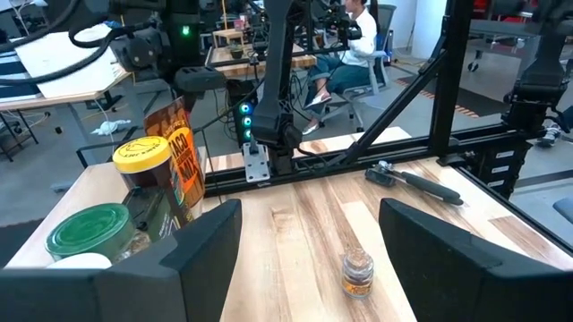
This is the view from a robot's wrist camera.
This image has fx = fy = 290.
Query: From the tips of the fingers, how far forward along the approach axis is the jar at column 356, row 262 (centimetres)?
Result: 20.7 centimetres
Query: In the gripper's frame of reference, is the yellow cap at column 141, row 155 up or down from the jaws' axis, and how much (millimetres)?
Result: down by 25 millimetres
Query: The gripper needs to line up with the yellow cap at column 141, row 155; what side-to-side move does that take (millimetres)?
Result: left by 140 millimetres
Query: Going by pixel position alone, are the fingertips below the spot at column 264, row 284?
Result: no
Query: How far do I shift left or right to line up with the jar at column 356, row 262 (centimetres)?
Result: right by 7.6 centimetres
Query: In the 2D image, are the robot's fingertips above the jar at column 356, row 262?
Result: yes
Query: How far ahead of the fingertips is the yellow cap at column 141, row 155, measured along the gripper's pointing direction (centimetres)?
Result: 14.6 centimetres
